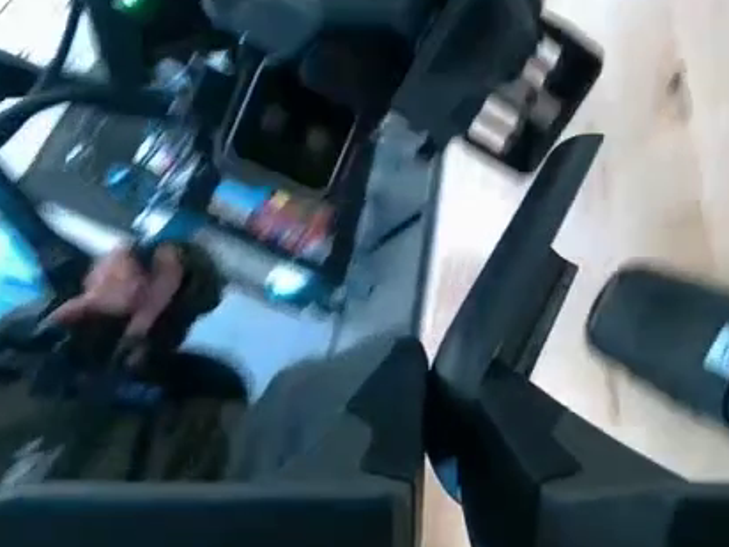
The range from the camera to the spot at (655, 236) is 239 millimeters.
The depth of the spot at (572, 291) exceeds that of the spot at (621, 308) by 54 millimeters.
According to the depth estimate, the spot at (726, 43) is 246 millimeters from the camera.
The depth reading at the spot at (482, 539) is 79 millimeters.
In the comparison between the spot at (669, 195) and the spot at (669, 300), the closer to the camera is the spot at (669, 300).
